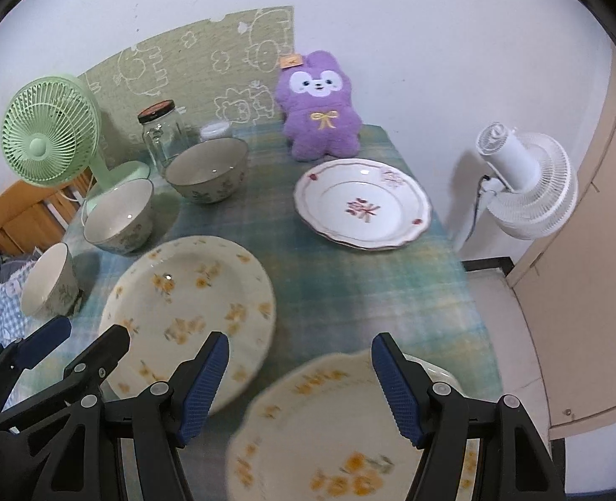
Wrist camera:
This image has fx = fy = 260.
Check: the point at (x=126, y=102) nearer than 22 cm to camera? No.
Judging from the image, how far is the point at (x=338, y=275) from the point at (x=181, y=417)? Measure in cm. 23.4
How far away does the point at (x=190, y=319) sit from the point where this was shot? Measure in cm. 24.5
How far is the point at (x=290, y=269) away from the point at (x=126, y=102)? Measure in cm. 52.8
Camera distance of the point at (x=452, y=316)? Measure in cm. 24.1
Find out if the point at (x=338, y=275) is farther than 20 cm from the camera Yes.
